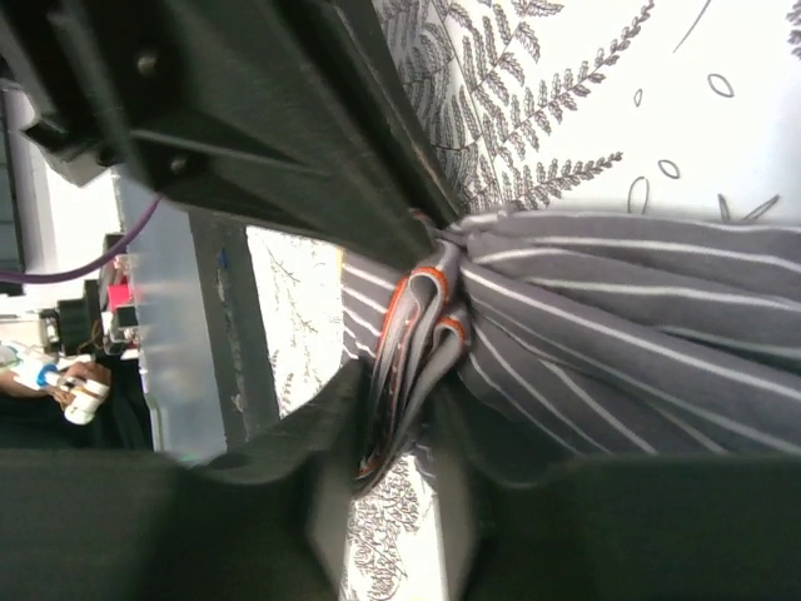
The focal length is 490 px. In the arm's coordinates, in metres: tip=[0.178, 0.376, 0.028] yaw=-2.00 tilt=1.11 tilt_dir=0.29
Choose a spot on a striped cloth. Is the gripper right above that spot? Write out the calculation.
Striped cloth: at (627, 332)
Spot straight below the gripper: (433, 362)
Gap right in the picture: about 0.070 m
Gap up in the picture: about 0.021 m
Picture right, in the arm's axes = (cos(yaw), sin(yaw)) = (cos(-2.00), sin(-2.00)) = (-0.416, -0.909)
Picture up, in the arm's axes = (-sin(yaw), cos(yaw)) = (0.909, -0.416)
Move = gap right * picture right + gap up * picture up = 0.070 * (-0.416, -0.909) + 0.021 * (0.909, -0.416) = (-0.010, -0.072) m
Goal = tip + move = (0.178, 0.376) + (-0.010, -0.072) = (0.168, 0.304) m
Length of the move = sqrt((-0.010)^2 + (-0.072)^2) = 0.073 m
Lined up (within 0.02 m)? 0.073 >= 0.02, so no
